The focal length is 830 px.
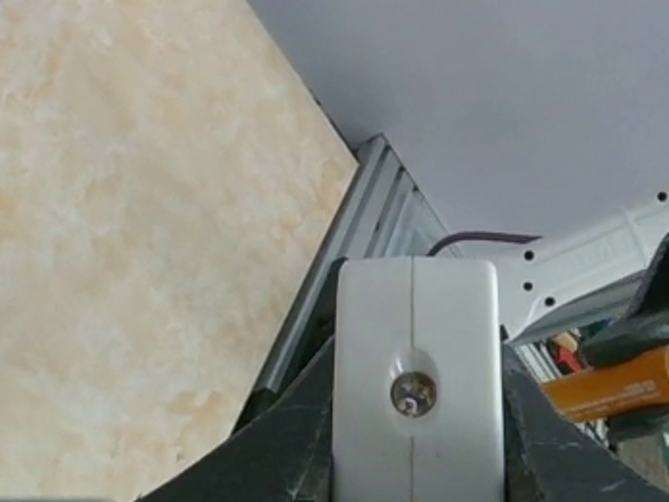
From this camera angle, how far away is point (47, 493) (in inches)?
17.52

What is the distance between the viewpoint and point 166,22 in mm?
674

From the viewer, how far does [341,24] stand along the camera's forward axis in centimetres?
85.4

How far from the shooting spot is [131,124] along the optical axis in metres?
0.60

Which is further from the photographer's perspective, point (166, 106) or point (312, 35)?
point (312, 35)

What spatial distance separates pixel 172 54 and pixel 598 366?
22.13 inches

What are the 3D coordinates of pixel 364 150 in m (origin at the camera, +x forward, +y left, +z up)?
(0.907, -0.034, 0.109)

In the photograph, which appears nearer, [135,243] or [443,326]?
[443,326]

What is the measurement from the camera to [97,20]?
0.61 meters

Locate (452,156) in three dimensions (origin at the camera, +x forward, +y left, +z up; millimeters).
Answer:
(907, -131, 104)

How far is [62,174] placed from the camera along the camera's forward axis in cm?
53.1

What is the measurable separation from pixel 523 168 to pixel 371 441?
2.730ft

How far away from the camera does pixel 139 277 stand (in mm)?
554

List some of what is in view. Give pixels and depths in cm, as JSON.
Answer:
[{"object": "remote control", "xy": [418, 370], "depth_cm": 9.5}]

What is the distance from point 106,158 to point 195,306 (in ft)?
0.38

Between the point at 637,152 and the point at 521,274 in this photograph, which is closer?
the point at 521,274

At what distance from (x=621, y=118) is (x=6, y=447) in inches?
25.44

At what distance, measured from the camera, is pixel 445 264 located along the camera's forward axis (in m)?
0.10
